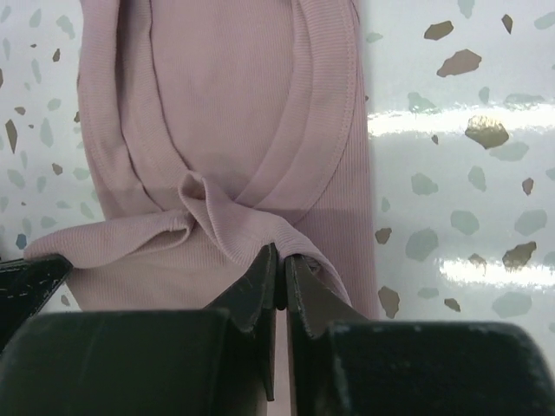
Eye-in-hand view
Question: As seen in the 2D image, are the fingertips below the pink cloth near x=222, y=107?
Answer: yes

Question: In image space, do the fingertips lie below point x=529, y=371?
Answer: no

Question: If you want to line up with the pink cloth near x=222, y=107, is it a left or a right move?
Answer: left

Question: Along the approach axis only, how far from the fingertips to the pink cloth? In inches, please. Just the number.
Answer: 4.2

